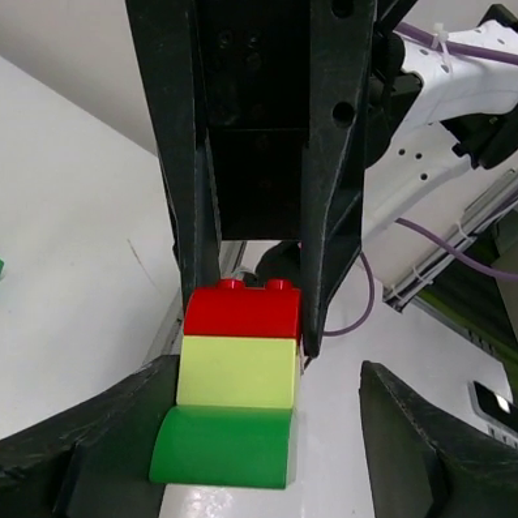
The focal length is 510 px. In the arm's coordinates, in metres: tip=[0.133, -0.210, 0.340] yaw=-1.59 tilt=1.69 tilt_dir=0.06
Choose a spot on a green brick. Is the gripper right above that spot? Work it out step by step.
Green brick: at (225, 448)
Where the gripper would land: (267, 369)
Gap right in the image ≈ -0.012 m
Gap up in the image ≈ -0.033 m
Image right, in the arm's axes = (cos(yaw), sin(yaw)) = (cos(-1.59), sin(-1.59)) = (-0.019, -1.000)
Image up, in the arm's axes = (-sin(yaw), cos(yaw)) = (1.000, -0.019)
Move = gap right · image right + gap up · image up = -0.012 · (-0.019, -1.000) + (-0.033) · (1.000, -0.019) = (-0.033, 0.013) m
Target = tip + move = (0.133, -0.210) + (-0.033, 0.013) = (0.100, -0.197) m
Length of the move = √((-0.033)² + 0.013²) = 0.035 m
Lined up (within 0.02 m)? 0.035 ≥ 0.02, so no
